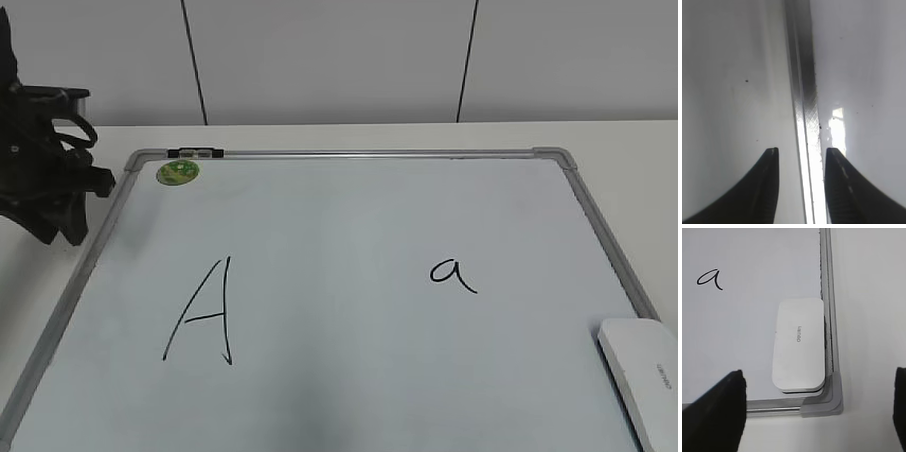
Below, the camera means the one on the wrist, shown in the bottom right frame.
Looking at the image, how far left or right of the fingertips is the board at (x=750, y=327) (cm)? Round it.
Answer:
That's 9 cm to the left.
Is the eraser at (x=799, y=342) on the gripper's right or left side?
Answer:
Left, that's it.
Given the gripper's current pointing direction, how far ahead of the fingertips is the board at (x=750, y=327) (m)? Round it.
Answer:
Around 0.27 m to go.
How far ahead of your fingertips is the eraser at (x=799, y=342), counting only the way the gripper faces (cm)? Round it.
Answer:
About 21 cm, forward only.
